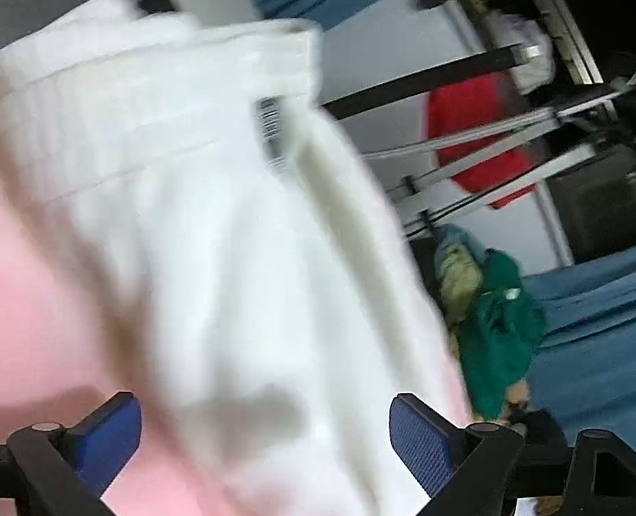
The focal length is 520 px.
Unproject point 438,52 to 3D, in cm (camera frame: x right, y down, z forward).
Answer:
(40.0, -66.5, 156.1)

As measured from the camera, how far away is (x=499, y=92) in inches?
46.58

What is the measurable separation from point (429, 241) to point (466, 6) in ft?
2.561

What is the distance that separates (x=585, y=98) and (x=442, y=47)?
2.189ft

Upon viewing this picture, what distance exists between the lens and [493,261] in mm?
1501

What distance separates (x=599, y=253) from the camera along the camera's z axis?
1.733 m

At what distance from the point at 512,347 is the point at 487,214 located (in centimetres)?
49.2

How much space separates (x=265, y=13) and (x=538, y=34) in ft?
3.989

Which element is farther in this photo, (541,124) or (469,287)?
(469,287)

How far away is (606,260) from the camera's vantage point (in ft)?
5.180

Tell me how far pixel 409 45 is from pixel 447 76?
0.847 meters

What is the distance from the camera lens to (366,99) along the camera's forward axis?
88.5 cm

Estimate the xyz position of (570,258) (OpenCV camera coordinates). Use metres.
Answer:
(0.901, -0.004, 1.684)

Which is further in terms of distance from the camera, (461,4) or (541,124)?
(461,4)

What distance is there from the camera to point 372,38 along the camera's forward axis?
1.597m

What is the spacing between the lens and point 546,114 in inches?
40.50

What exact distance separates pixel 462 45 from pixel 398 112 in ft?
1.109

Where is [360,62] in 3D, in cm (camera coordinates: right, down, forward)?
(14.8, -64.9, 163.1)

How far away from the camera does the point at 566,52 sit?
6.217ft

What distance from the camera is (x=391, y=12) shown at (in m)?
1.554
